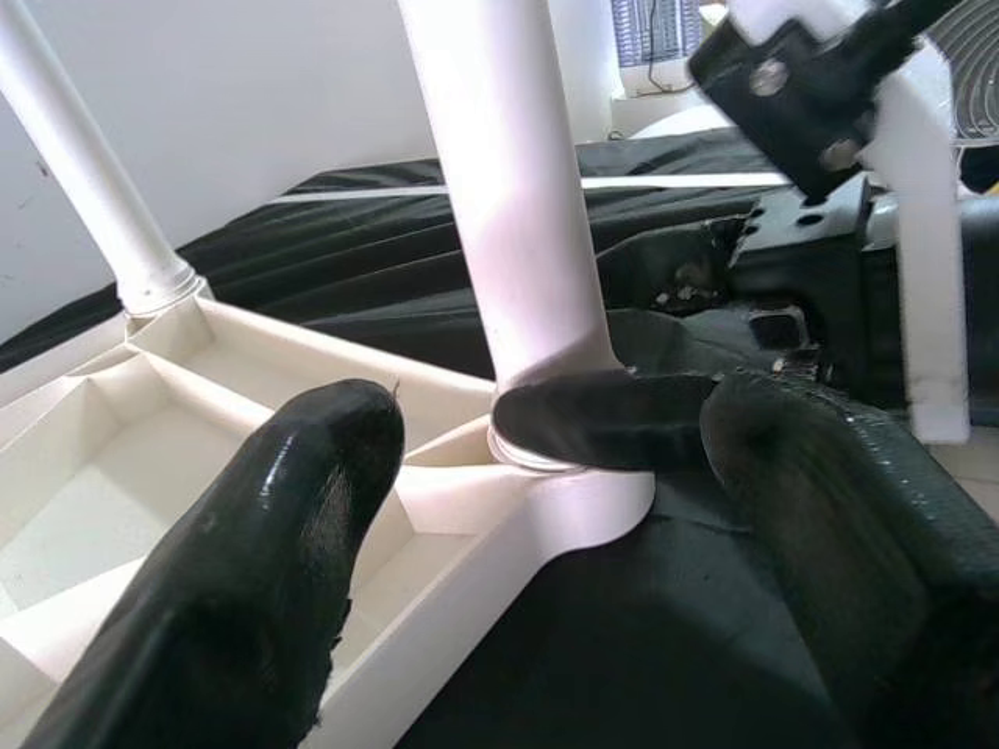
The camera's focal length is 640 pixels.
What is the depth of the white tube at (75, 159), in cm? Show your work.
Actual size ~ 3.4 cm
Endpoints: (53, 173), (105, 140)
Size in the image = sqrt((105 - 53)**2 + (173 - 140)**2) = 62 px
Depth = focal length * actual size / size in the image = 640 * 3.4 / 62 = 35.1 cm
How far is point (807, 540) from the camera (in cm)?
7.4
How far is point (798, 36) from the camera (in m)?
0.120
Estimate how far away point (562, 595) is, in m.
0.201
